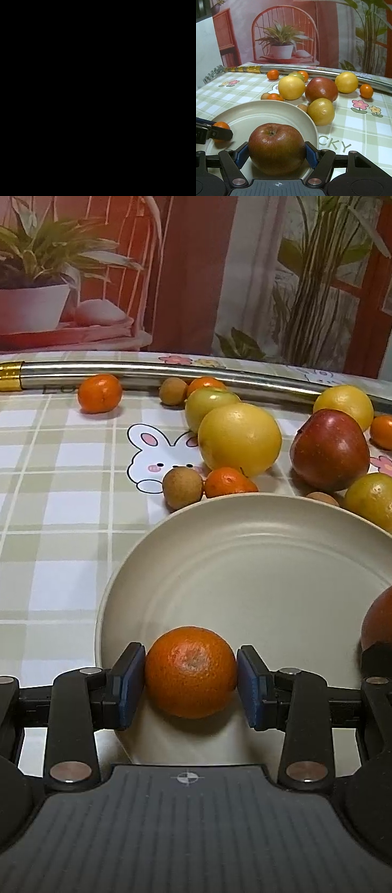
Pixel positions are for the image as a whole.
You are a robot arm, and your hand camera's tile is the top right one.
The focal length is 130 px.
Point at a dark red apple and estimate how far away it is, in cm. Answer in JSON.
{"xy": [276, 147], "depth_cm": 11.1}
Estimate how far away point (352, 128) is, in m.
0.206
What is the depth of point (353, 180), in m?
0.052
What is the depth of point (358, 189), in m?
0.045
